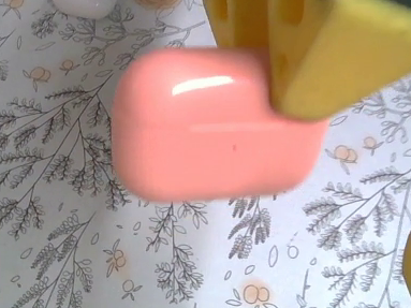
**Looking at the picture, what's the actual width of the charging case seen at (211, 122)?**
About 4.4 cm across.

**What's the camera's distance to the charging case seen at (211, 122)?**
I'd estimate 10.1 cm.

